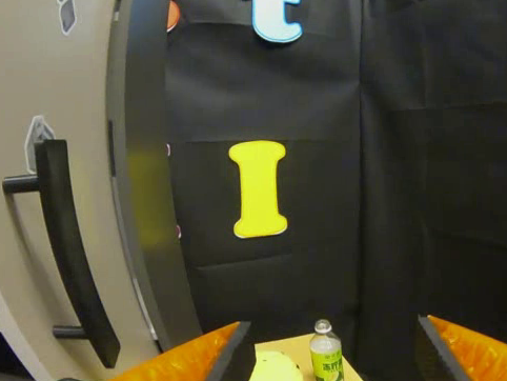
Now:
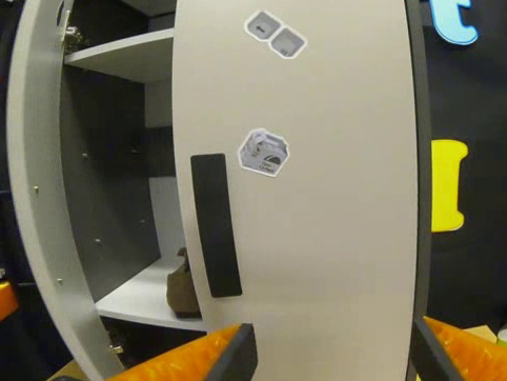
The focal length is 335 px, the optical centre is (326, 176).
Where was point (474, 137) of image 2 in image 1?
[293, 137]
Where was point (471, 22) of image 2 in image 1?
[297, 19]
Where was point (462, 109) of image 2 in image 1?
[279, 109]
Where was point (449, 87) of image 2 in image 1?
[262, 87]
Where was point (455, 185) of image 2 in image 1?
[273, 188]
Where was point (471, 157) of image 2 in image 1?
[290, 158]
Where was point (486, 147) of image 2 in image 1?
[308, 147]
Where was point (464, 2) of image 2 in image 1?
out of view
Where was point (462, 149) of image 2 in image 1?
[278, 151]
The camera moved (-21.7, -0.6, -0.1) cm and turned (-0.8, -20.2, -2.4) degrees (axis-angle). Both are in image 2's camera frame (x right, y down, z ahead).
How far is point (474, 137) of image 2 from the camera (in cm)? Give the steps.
Same point in image 1: (293, 137)
Lens distortion: too large to triangulate
Depth by eye ≈ 102.0 cm
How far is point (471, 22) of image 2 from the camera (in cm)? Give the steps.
Same point in image 1: (297, 19)
Lens distortion: too large to triangulate
Depth by eye ≈ 97.0 cm
